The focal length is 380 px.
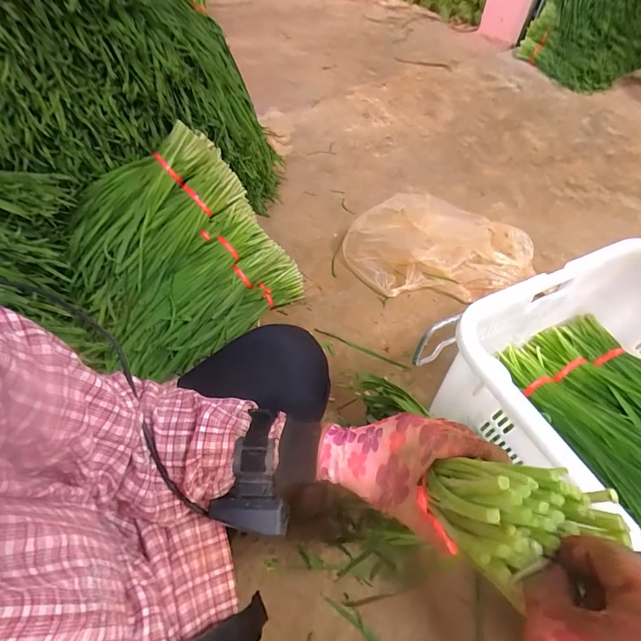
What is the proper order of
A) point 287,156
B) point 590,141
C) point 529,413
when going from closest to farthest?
point 529,413 < point 287,156 < point 590,141

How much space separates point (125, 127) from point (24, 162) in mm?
210

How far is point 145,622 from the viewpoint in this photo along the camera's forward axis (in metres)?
0.280

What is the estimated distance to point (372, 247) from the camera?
1.070 meters

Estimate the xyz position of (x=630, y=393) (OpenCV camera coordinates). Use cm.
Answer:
(53.9, 12.6, 65.7)

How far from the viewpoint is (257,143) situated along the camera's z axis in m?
1.097

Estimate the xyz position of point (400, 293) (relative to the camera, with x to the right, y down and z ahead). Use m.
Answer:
(0.222, -0.074, 1.043)

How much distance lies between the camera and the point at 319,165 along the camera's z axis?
1.401 m

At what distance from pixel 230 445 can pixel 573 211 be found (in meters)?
1.366

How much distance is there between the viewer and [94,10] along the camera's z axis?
2.303 ft

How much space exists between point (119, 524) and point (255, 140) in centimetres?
102.0

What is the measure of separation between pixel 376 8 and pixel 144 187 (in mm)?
2263

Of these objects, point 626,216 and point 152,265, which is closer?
point 152,265

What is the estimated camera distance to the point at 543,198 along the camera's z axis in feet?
4.190

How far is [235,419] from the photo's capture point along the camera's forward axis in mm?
353

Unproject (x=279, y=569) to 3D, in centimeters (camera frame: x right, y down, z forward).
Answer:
(-7.2, 43.5, 66.1)

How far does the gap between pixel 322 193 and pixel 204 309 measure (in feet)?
2.230

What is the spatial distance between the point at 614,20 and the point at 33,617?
113.99 inches

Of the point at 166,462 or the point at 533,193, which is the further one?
the point at 533,193

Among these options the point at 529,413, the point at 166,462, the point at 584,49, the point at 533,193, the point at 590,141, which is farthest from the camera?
the point at 584,49

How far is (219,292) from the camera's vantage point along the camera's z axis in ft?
2.840

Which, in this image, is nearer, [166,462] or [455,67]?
[166,462]

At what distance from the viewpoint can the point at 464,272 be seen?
105.3 centimetres
